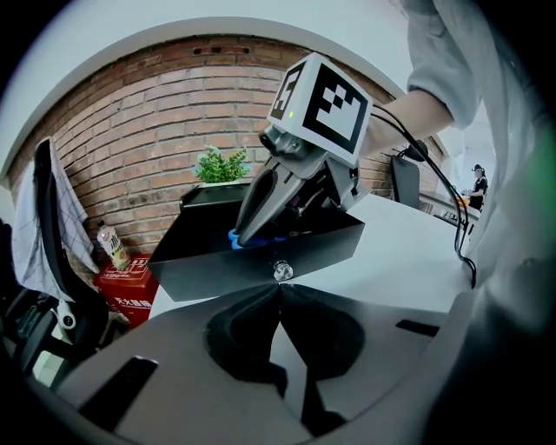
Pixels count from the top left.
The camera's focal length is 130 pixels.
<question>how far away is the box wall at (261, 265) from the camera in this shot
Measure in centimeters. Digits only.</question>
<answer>12.9</answer>
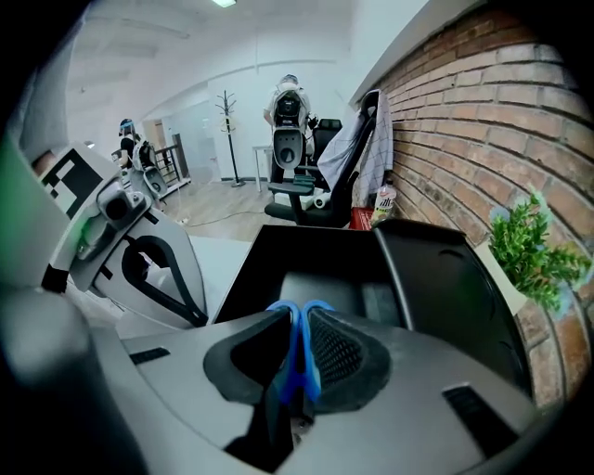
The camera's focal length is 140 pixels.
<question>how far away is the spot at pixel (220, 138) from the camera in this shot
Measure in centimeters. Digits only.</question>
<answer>204.8</answer>
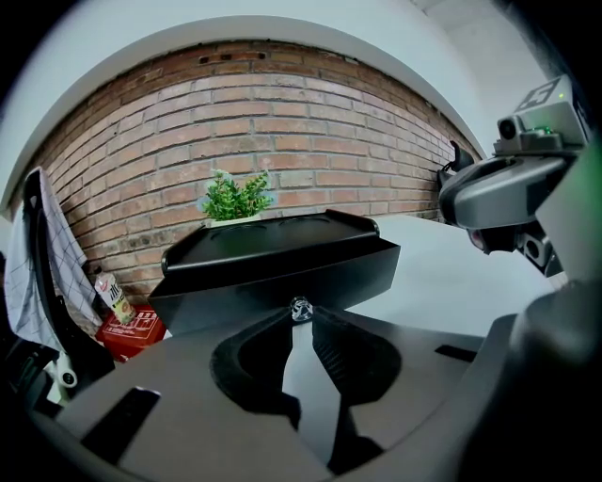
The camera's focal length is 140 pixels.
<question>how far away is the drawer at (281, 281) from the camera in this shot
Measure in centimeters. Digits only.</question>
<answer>11.8</answer>
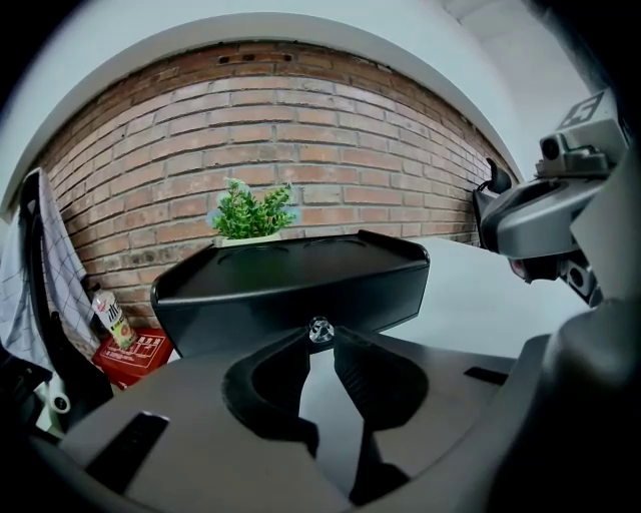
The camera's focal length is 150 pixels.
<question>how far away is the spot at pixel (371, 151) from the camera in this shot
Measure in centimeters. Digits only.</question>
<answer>42.0</answer>
